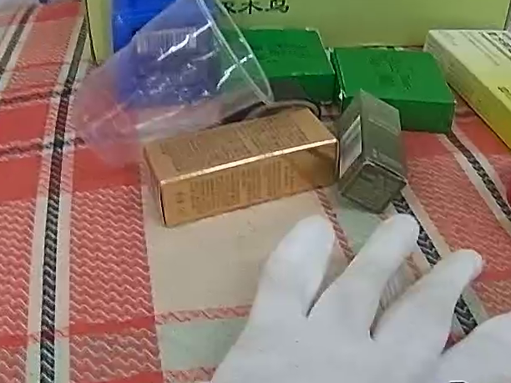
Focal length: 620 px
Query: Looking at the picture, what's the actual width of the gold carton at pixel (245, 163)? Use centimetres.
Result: 3.8 centimetres
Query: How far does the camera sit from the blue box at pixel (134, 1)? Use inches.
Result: 11.6 inches
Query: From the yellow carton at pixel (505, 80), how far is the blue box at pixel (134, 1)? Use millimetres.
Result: 212 millimetres
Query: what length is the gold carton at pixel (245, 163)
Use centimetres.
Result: 8.2 centimetres
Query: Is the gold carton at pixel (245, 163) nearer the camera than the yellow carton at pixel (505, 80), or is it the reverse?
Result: the gold carton
